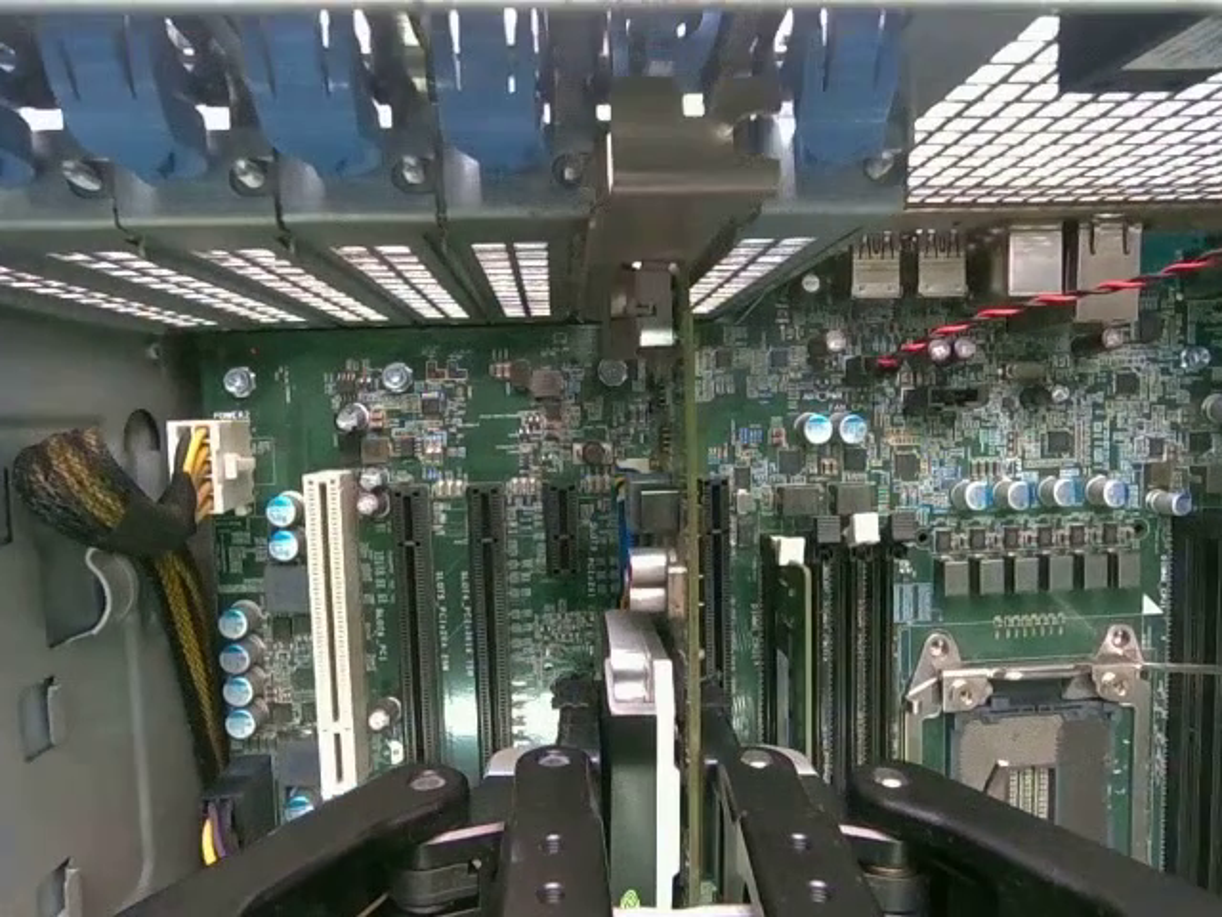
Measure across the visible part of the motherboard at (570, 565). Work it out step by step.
Real span ≈ 27.5 cm
Opposite edges: (216, 561), (1168, 572)
Apparent span = √((1168 − 216)² + (572 − 561)²) = 952 px
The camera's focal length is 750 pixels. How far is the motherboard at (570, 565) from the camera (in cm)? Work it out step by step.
Distance = focal length × real span ÷ apparent span = 750 × 27.5 ÷ 952 = 21.7 cm
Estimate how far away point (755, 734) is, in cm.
21.5
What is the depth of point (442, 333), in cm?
20.5
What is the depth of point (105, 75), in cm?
7.9
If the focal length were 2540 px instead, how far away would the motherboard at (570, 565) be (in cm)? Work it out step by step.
Distance = focal length × real span ÷ apparent span = 2540 × 27.5 ÷ 952 = 73.4 cm
